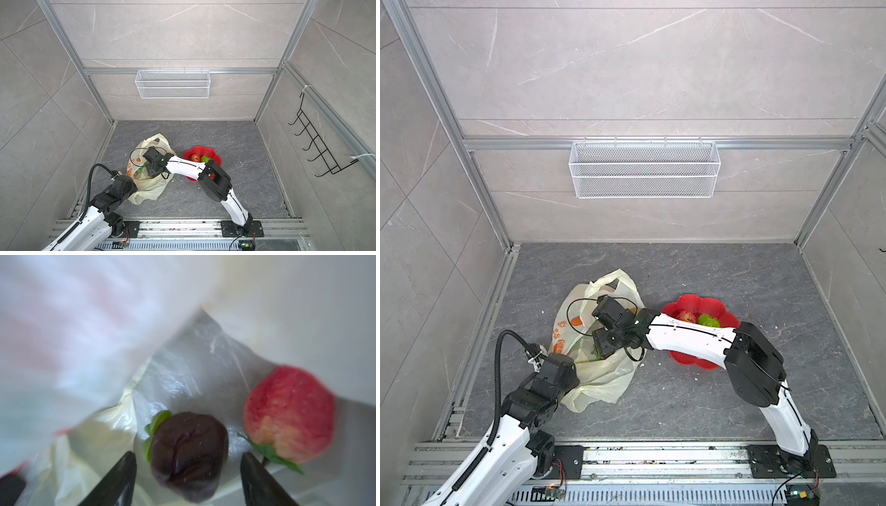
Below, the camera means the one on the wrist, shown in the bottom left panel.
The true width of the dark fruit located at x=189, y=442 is 50mm.
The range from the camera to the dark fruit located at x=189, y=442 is 107mm.
